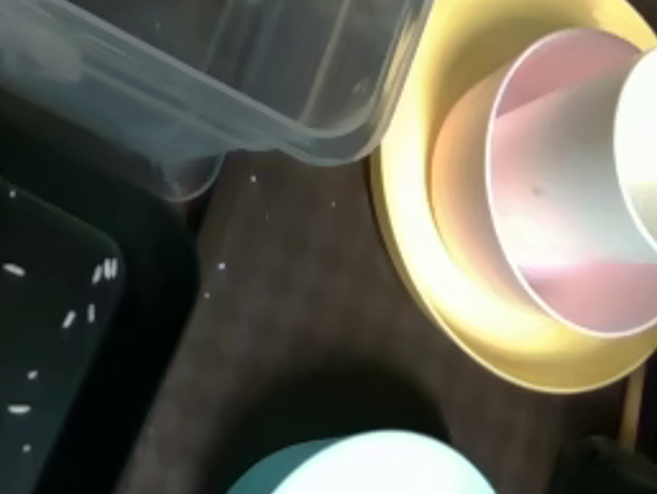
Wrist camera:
### what is distance of the point at x=451, y=195 to the camera
Tell me briefly.
13.1 inches from the camera.

### Is the point at x=259, y=185 at less than 5 inches from the camera?
no

### Does the point at x=65, y=177 or the point at x=645, y=300 sit farther from the camera? Tell me briefly.
That's the point at x=645, y=300.

